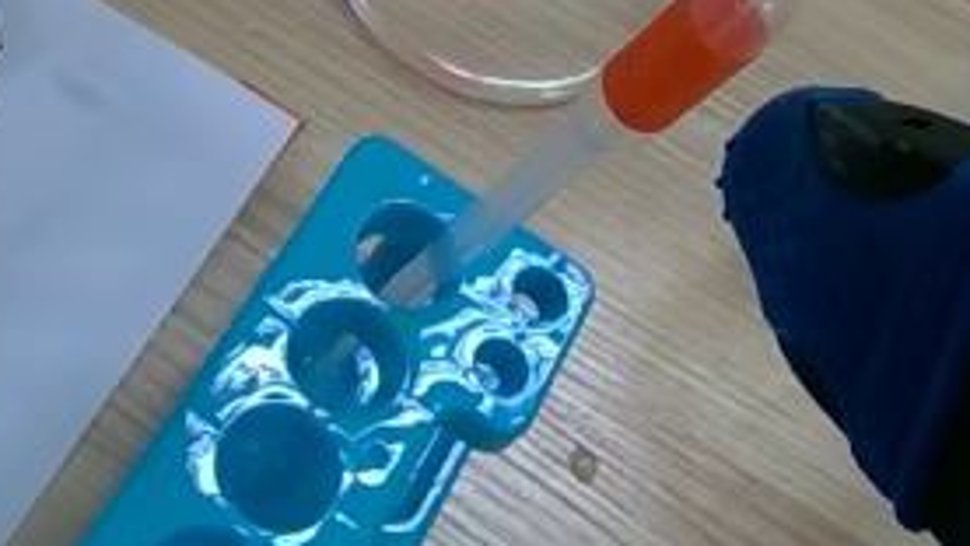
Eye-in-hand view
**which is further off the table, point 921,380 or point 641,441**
Point 921,380.

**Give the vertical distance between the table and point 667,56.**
0.149 m.

